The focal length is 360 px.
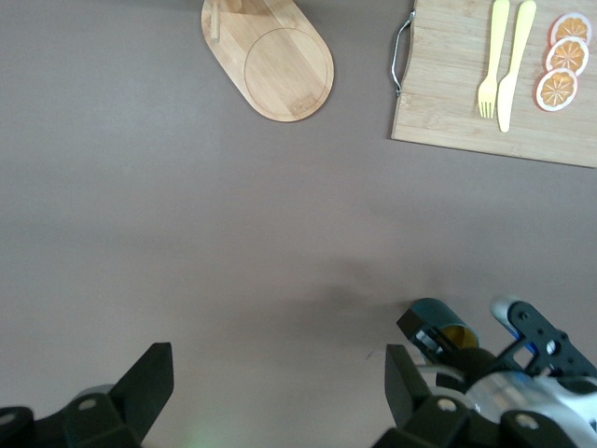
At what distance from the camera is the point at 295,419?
64.0 cm

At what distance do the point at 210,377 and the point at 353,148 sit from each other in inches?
17.82

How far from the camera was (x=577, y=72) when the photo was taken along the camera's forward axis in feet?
1.671

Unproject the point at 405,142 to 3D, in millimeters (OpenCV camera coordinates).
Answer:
(158, -130, 548)

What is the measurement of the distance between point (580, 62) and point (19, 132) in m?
0.827

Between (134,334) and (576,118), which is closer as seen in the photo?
(576,118)

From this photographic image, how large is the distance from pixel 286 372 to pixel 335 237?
0.252 metres

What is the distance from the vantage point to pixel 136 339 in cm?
60.9

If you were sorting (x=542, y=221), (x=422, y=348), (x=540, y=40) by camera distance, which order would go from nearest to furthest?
(x=422, y=348) < (x=540, y=40) < (x=542, y=221)

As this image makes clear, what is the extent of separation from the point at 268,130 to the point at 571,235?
51.2 cm

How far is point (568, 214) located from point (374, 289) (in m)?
0.331

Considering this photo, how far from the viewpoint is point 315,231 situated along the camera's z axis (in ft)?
1.884

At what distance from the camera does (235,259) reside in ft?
1.912

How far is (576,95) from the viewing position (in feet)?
1.703

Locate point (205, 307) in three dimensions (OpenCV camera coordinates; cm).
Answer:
(-15.9, 13.2, 59.8)

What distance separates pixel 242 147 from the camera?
1.800ft

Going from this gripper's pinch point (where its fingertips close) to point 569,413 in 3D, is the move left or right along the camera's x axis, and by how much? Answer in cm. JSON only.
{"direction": "right", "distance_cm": 22.3}

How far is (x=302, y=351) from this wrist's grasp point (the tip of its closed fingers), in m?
0.474

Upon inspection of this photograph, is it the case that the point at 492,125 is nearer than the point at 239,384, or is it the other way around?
the point at 492,125

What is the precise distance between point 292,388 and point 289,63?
20.75 inches

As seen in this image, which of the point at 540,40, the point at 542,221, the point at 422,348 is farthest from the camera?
the point at 542,221

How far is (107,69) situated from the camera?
526 millimetres

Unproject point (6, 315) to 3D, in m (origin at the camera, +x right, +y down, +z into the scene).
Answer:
(-0.492, 0.147, 0.600)

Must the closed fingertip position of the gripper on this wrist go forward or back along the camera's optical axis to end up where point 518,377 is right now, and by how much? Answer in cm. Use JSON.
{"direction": "forward", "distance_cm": 16.8}

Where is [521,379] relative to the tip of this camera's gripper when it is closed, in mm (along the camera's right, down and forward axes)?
(213, 77, 165)

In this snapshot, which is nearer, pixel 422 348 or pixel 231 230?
pixel 422 348

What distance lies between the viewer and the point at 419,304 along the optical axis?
1.887ft
